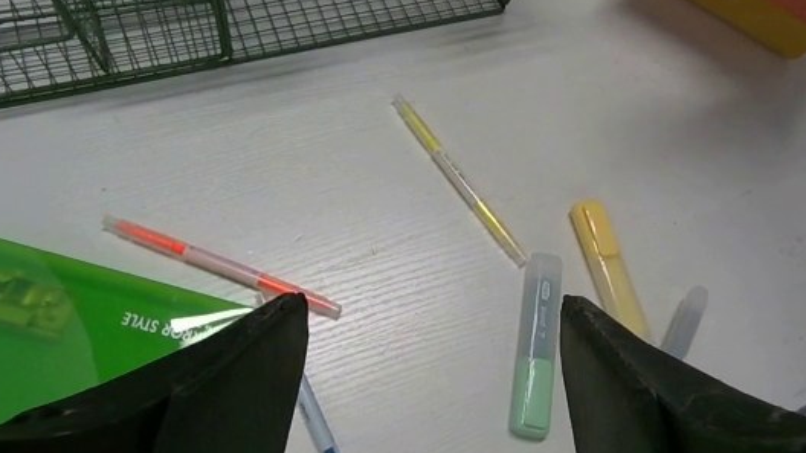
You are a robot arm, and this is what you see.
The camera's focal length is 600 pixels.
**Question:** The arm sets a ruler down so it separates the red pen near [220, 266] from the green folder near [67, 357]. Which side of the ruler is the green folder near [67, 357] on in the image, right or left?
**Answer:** left

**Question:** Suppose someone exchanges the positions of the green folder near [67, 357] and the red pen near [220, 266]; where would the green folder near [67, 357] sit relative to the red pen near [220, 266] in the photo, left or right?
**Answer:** right

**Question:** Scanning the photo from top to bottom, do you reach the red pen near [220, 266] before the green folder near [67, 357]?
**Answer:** yes

